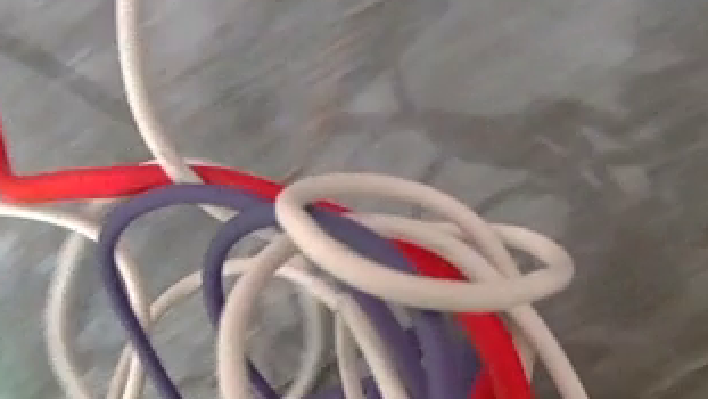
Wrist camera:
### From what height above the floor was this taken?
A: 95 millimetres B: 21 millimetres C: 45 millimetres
A

